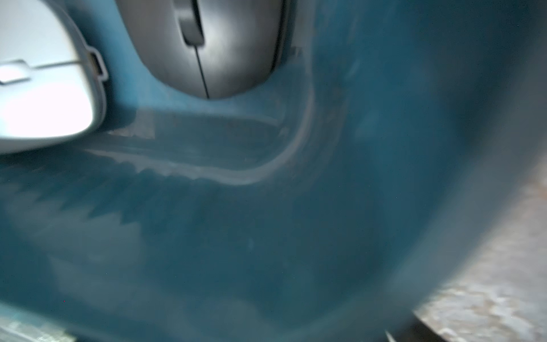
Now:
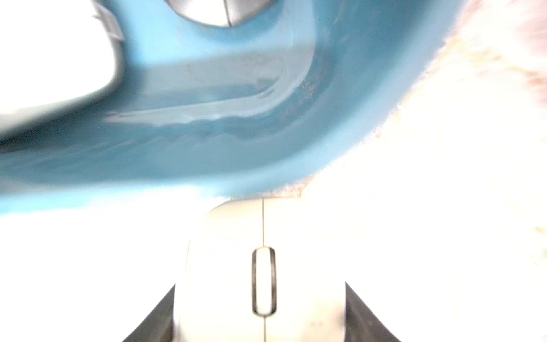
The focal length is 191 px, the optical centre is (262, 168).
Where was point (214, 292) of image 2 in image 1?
out of view
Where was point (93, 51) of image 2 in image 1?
[75, 94]
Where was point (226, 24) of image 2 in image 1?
[204, 96]
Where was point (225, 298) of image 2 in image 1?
out of view
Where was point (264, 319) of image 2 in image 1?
out of view
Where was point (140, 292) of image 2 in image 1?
hidden
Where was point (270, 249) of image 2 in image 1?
out of view
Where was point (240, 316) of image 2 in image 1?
out of view
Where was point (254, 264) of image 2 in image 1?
out of view
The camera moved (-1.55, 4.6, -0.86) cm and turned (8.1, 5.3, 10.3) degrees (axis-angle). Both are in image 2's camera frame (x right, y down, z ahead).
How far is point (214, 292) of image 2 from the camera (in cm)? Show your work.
Same point in image 1: out of view, so can't triangulate
Depth ≈ 6.6 cm
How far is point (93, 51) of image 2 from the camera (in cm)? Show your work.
Same point in image 1: (75, 94)
Lens distortion: small, but non-square pixels can throw off triangulation
Depth ≈ 8.6 cm
